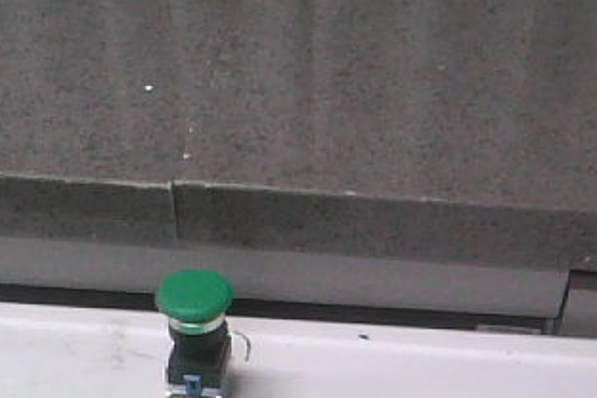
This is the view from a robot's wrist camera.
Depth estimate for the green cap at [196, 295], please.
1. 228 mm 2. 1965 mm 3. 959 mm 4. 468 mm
4
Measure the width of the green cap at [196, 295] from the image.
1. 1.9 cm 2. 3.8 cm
2
